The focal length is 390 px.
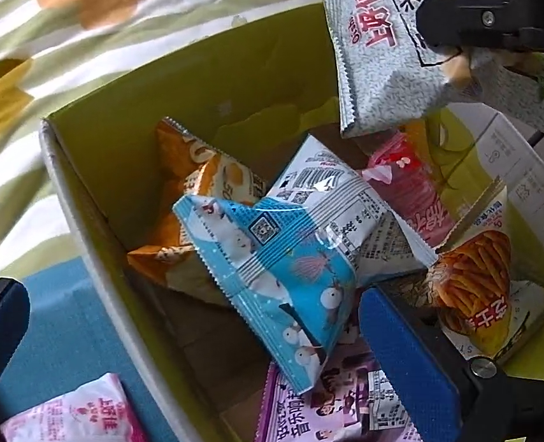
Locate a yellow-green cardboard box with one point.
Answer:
(82, 197)

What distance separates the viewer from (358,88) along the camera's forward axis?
0.150 m

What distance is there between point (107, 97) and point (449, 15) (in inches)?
6.99

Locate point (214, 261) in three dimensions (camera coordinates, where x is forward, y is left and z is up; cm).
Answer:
(17.2, 2.5, -1.8)

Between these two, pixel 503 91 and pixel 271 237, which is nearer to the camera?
pixel 503 91

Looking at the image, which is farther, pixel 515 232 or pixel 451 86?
pixel 515 232

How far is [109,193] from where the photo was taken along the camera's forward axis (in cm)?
22.2

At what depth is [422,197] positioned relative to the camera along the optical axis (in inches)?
10.05

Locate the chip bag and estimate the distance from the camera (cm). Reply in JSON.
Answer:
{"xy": [380, 69], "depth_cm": 14.3}

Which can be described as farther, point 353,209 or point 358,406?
point 353,209

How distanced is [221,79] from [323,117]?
0.114 metres

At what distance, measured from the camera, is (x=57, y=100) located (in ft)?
1.733

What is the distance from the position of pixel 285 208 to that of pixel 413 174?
4.66 inches

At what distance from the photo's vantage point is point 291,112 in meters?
0.306

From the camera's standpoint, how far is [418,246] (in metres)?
0.210

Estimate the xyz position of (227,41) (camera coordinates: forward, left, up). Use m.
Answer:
(0.231, 0.026, 0.114)

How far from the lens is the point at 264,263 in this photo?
0.177 metres

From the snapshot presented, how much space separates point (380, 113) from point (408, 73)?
19 millimetres

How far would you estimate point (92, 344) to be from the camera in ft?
0.815

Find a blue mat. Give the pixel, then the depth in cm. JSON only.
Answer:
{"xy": [63, 304], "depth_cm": 25.7}
